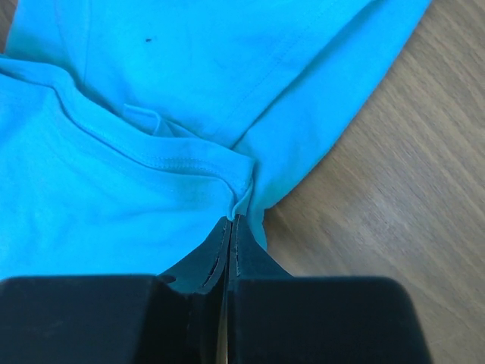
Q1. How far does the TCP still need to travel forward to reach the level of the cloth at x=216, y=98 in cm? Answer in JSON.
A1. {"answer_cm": 6.9}

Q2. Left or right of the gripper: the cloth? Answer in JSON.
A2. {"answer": "left"}

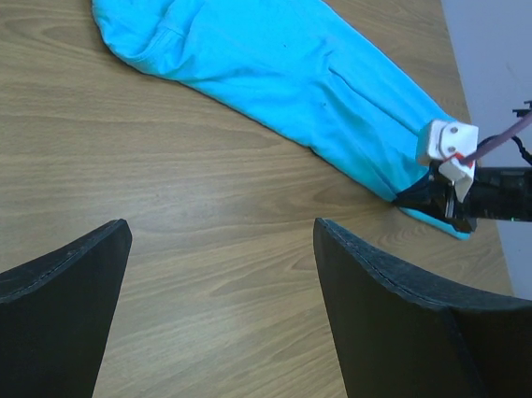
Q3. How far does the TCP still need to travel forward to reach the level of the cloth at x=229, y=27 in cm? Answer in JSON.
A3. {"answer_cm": 26.3}

